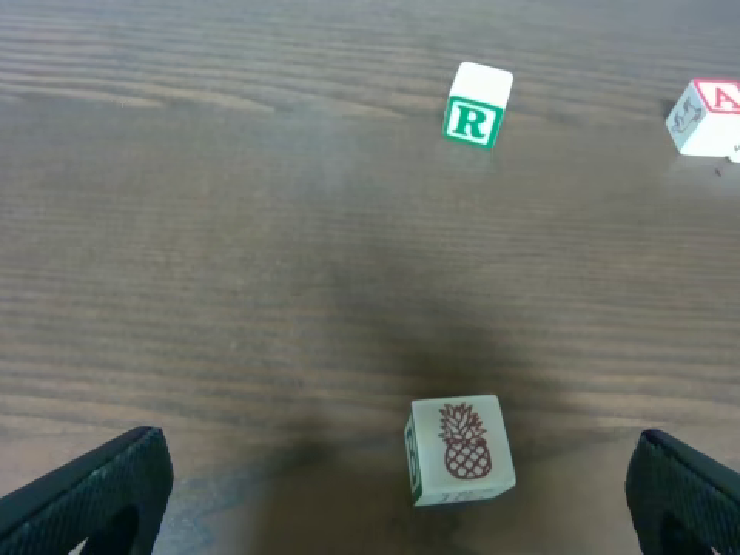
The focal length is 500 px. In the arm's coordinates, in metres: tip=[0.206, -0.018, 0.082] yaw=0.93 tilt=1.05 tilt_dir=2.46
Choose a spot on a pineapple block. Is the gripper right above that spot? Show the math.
Pineapple block: pixel (461, 469)
Where the gripper would land: (369, 525)
Error right in the image ≈ 0.028 m
Error up in the image ≈ 0.013 m
Image right, in the arm's axes = (cos(yaw), sin(yaw)) = (cos(0.93), sin(0.93)) = (0.598, 0.802)
Image up, in the arm's axes = (-sin(yaw), cos(yaw)) = (-0.802, 0.598)
Move = error right × image right + error up × image up = 0.028 × (0.598, 0.802) + 0.013 × (-0.802, 0.598) = (0.006, 0.030) m
New position = tip + move = (0.206, -0.018) + (0.006, 0.030) = (0.212, 0.012) m
Length of the move = √(0.006² + 0.030²) = 0.031 m
Lined up (within 0.02 m)? 0.031 ≥ 0.02, so no
